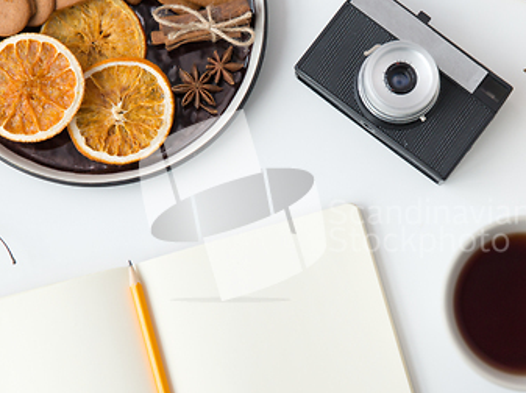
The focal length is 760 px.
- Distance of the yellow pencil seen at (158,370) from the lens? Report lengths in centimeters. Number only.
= 41
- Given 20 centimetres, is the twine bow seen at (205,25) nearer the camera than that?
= No
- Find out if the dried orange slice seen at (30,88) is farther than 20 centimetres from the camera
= Yes
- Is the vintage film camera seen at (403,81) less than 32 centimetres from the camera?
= No
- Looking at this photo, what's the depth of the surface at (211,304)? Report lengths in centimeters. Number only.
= 42
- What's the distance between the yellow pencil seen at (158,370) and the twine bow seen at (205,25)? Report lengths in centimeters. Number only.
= 19
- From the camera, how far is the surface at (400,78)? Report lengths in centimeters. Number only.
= 42
